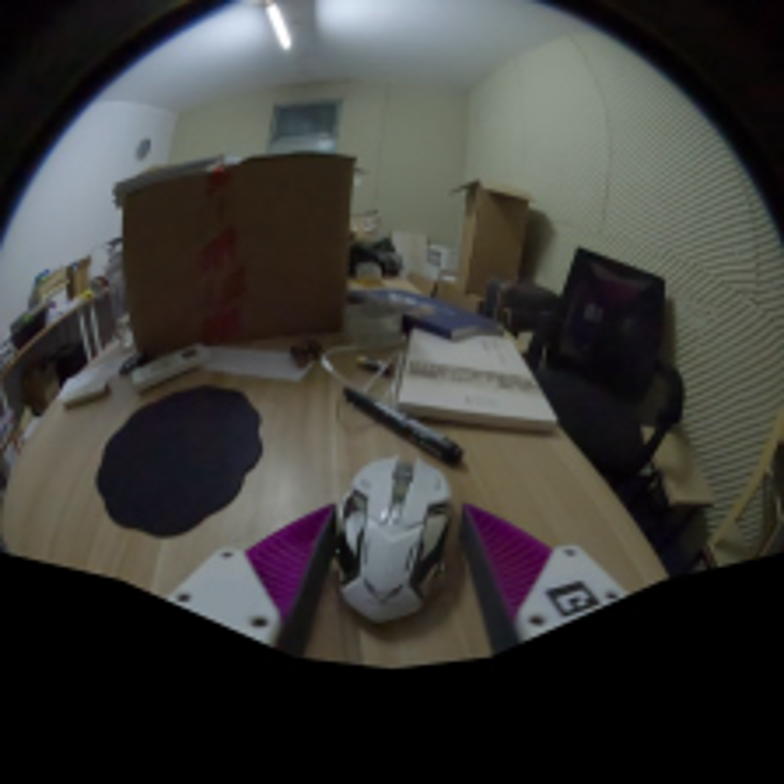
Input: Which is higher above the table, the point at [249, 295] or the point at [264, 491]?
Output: the point at [249, 295]
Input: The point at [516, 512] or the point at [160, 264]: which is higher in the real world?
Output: the point at [160, 264]
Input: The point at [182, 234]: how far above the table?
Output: 0.199 meters
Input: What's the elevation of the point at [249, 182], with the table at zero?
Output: 0.266 meters
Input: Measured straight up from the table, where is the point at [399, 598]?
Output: 0.025 meters
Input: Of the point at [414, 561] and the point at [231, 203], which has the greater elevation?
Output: the point at [231, 203]
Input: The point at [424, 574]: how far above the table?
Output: 0.019 meters
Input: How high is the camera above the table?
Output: 0.181 meters
